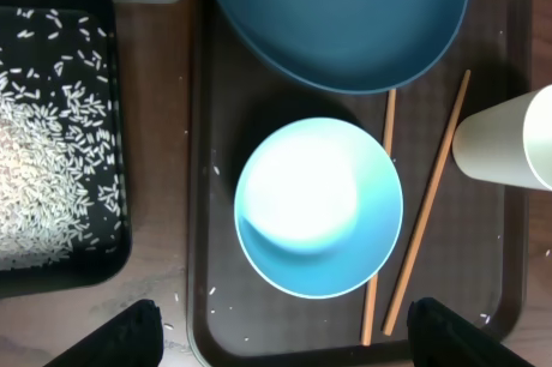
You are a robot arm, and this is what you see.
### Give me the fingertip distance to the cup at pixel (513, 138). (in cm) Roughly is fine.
24

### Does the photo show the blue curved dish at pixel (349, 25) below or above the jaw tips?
above

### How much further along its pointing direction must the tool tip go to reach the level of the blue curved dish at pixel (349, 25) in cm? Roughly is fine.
26

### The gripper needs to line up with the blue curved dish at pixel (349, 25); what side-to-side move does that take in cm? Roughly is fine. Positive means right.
5

